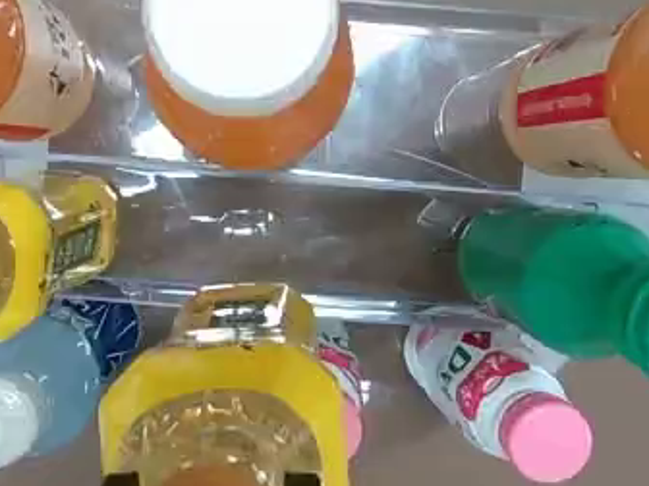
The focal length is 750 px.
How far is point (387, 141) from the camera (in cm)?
33.8
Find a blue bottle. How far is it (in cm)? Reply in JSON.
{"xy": [26, 402], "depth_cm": 32.5}
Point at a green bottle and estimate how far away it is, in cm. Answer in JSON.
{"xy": [584, 278], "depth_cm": 30.9}
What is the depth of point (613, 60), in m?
0.239
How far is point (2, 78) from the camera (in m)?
0.226
